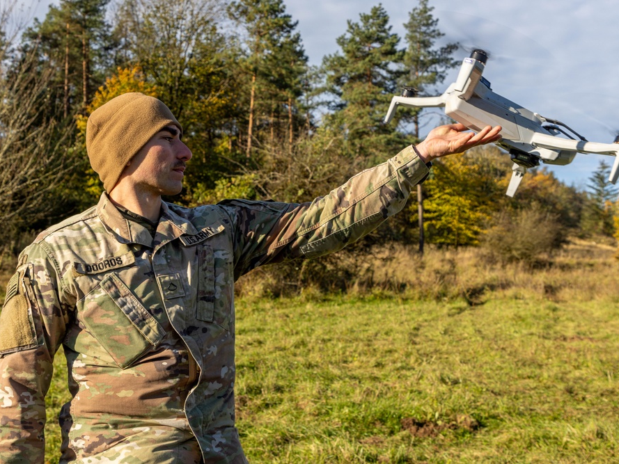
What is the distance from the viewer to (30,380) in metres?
1.80

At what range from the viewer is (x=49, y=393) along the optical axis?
5478 mm

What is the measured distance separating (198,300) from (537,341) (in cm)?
786

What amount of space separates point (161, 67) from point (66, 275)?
83.7 feet

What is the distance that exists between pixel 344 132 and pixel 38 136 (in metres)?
7.27

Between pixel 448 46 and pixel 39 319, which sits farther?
pixel 448 46

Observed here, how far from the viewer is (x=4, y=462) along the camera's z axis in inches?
68.2

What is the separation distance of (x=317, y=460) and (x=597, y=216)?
6141 cm

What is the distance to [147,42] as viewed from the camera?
78.6 ft

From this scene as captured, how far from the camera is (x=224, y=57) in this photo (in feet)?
93.0

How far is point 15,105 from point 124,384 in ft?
37.7

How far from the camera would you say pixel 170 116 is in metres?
2.17

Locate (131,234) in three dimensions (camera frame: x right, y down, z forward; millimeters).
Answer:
(-626, 10, 1993)

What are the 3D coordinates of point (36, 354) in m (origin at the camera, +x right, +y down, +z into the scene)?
(-0.87, 0.39, 1.81)

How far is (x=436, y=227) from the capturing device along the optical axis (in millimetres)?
33010

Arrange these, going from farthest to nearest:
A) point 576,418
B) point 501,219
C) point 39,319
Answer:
point 501,219 → point 576,418 → point 39,319

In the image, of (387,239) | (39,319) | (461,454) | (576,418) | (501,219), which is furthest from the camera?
(501,219)

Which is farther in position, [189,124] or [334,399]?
[189,124]

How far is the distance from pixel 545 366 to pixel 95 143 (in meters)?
6.81

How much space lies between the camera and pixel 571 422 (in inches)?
203

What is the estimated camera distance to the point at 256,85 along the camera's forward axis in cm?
2842

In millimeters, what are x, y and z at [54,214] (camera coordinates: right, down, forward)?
(-8851, -605, 19701)

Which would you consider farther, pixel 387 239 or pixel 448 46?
pixel 387 239
